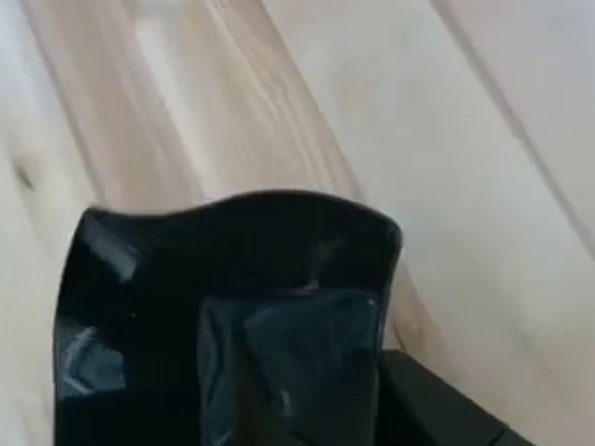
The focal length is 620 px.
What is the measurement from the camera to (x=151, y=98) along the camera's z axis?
0.211 m

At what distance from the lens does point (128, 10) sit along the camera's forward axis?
22.4cm

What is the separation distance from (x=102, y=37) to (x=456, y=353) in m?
0.162

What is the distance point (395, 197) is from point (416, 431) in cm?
10.6

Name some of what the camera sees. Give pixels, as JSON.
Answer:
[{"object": "squarish black mini plate", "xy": [208, 288]}]

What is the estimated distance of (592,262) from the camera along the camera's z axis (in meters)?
0.154

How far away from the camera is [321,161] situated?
0.608 feet

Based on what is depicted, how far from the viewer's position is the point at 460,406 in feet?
0.258

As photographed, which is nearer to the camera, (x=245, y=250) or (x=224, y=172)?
(x=245, y=250)

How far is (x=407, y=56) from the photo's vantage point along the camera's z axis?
185mm

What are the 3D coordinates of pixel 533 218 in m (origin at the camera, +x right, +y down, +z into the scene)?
(0.062, -0.001, 0.161)

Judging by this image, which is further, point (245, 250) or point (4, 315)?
point (4, 315)

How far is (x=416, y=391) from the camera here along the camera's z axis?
0.277ft

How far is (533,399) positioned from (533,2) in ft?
0.359

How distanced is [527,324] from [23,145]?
179mm

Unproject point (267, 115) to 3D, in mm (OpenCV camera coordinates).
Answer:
(-9, -33, 195)

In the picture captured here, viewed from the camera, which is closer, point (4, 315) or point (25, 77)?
point (4, 315)

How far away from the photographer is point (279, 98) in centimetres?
19.5
